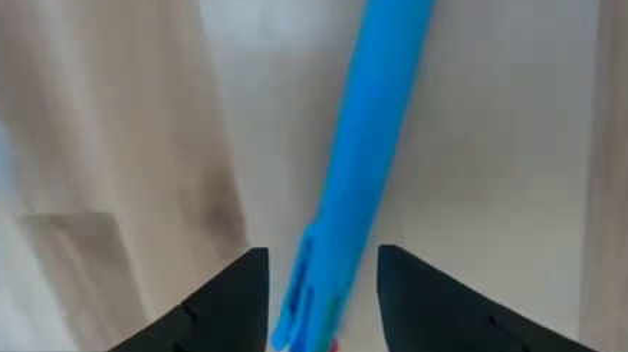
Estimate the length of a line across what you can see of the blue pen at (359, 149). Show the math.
Physical span ≈ 1.4 cm
Edge pixels: (334, 142), (391, 158)
Span in pixels = √((391 - 334)² + (158 - 142)²) = 59 px
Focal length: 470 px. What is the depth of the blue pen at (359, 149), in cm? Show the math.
Distance = focal length · physical span / span in pixels = 470 · 1.4 / 59 = 11.2 cm
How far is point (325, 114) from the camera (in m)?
0.12
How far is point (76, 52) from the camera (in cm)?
12.7
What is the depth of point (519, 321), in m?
0.07
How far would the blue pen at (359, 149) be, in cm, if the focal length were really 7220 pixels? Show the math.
Distance = focal length · physical span / span in pixels = 7220 · 1.4 / 59 = 171.3 cm
